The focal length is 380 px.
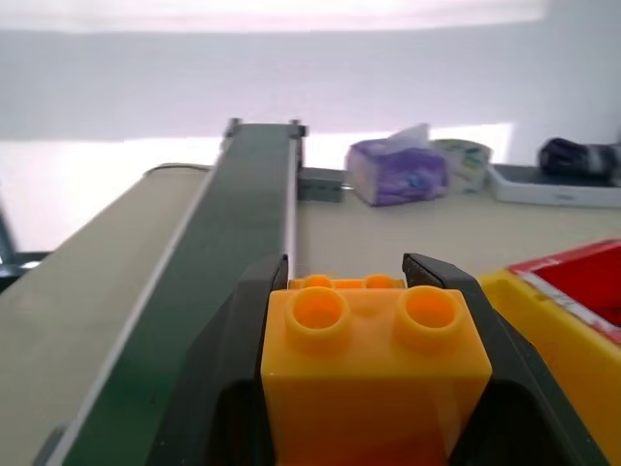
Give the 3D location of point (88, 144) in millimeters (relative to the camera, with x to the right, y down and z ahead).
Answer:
(-486, -198, 833)

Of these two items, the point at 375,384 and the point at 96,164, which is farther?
the point at 96,164

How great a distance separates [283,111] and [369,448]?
803 mm

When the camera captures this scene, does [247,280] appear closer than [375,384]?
No

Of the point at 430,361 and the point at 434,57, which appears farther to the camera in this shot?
the point at 434,57

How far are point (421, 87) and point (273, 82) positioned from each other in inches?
12.08

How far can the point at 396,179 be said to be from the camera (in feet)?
1.681

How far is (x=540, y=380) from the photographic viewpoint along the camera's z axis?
0.202 feet

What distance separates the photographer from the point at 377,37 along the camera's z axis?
2.464ft

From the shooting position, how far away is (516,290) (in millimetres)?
247

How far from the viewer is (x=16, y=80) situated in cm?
77.4

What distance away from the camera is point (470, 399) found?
0.061 metres

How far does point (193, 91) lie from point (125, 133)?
0.588ft

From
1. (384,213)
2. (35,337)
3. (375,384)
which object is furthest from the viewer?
(384,213)

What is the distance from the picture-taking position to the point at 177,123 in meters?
0.818

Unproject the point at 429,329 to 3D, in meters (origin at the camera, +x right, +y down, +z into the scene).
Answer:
(0.019, 0.015, 0.060)

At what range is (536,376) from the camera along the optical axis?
62mm

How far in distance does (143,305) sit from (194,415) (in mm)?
185

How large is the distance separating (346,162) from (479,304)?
50.6 centimetres

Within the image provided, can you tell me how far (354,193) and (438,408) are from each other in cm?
50.9

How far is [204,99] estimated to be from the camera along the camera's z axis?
2.615 ft

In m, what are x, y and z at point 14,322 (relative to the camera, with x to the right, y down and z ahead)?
(-0.250, 0.075, 0.320)

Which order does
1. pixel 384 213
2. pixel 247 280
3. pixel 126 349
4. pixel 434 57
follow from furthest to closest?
pixel 434 57 → pixel 384 213 → pixel 126 349 → pixel 247 280
